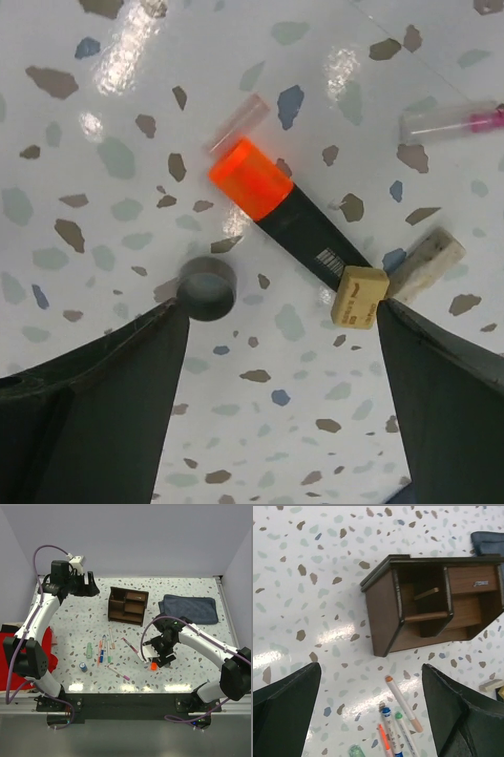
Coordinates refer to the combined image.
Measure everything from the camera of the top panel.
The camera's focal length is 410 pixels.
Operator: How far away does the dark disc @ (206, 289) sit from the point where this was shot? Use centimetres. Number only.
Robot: 22.6
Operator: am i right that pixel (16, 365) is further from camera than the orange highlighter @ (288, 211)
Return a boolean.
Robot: True
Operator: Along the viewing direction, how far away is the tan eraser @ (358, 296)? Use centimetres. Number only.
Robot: 20.9
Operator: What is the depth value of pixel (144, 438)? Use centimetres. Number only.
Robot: 10.9
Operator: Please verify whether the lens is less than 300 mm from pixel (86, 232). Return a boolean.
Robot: True
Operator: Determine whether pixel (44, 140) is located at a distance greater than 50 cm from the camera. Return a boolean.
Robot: False
